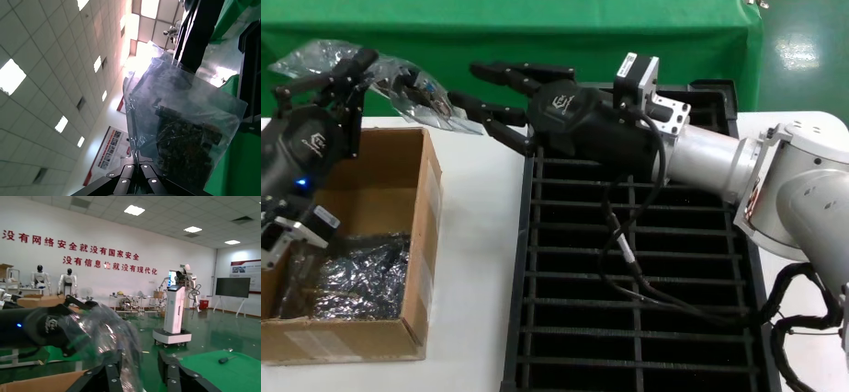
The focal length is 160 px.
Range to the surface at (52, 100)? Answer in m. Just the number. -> 4.57
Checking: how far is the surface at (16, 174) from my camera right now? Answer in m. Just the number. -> 4.16
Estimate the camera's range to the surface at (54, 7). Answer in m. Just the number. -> 3.52
